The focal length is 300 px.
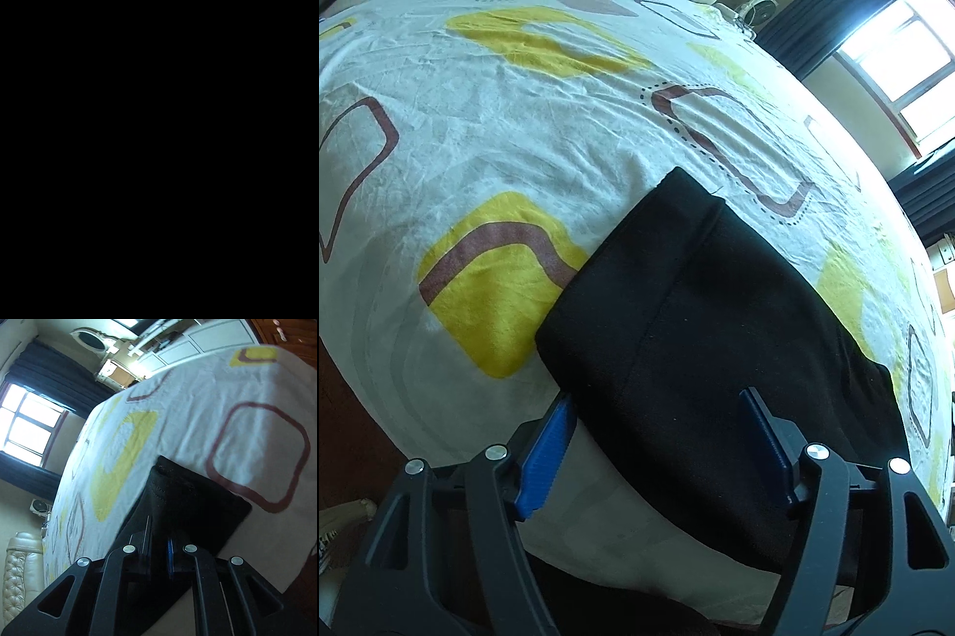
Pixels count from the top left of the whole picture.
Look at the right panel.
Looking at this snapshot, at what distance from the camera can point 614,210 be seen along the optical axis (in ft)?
0.572

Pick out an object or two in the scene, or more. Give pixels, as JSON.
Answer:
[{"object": "window", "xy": [942, 73]}]

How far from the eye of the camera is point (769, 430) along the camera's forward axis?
83 millimetres

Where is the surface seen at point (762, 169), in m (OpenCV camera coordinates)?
(0.139, -0.168, 0.288)

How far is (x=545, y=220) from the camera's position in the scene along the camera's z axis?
15.2cm

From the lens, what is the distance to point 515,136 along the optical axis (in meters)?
0.160

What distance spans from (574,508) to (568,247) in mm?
130

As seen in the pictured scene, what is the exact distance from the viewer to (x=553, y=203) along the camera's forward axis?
15.8 cm

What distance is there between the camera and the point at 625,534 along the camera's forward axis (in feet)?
0.400

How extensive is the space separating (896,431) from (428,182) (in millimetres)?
463

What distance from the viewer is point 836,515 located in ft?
0.146

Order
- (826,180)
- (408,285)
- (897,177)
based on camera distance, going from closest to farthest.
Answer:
(408,285) < (826,180) < (897,177)

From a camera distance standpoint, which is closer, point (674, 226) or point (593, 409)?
point (593, 409)

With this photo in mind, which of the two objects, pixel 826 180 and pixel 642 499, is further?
pixel 826 180

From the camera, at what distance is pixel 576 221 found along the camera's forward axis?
161mm

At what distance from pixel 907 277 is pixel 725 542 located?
0.789 meters

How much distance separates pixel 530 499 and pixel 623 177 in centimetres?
18.7

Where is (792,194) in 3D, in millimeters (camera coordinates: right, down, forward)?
(185, -149, 304)
